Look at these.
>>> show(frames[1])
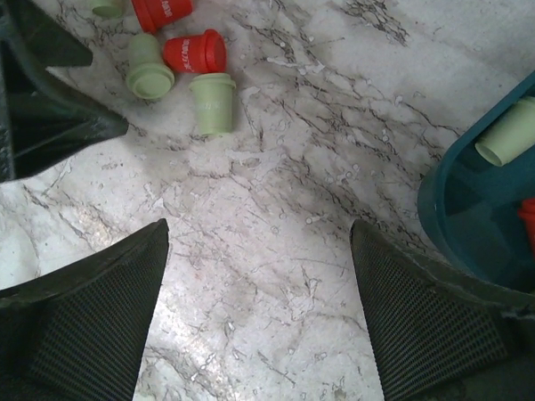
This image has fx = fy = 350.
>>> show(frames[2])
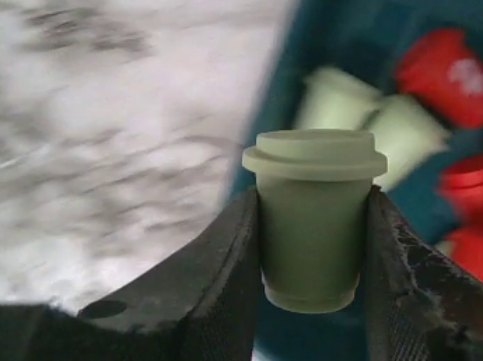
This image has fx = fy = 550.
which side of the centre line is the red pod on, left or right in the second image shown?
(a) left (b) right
b
